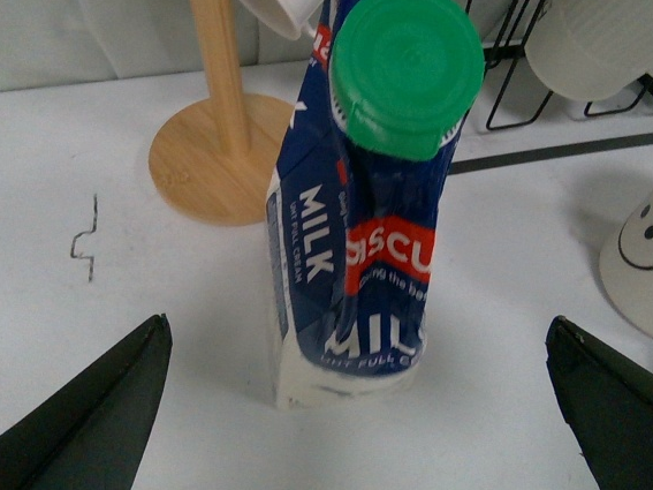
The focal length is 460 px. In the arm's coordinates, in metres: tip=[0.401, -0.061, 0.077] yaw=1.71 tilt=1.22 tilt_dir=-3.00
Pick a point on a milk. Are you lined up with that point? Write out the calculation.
Milk: pixel (384, 228)
Going straight down, the gripper lands at: (319, 474)
Gap right in the image ≈ 0.008 m
Gap up in the image ≈ 0.020 m
Image right, in the arm's axes = (cos(yaw), sin(yaw)) = (cos(1.71), sin(1.71)) = (-0.139, 0.990)
Image up, in the arm's axes = (-sin(yaw), cos(yaw)) = (-0.990, -0.139)
Move = gap right × image right + gap up × image up = 0.008 × (-0.139, 0.990) + 0.020 × (-0.990, -0.139) = (-0.021, 0.005) m
Goal = tip + move = (0.401, -0.061) + (-0.021, 0.005) = (0.380, -0.056) m
Distance to move = √((-0.021)² + 0.005²) = 0.022 m
Lined up (within 0.02 m)? 0.022 ≥ 0.02, so no
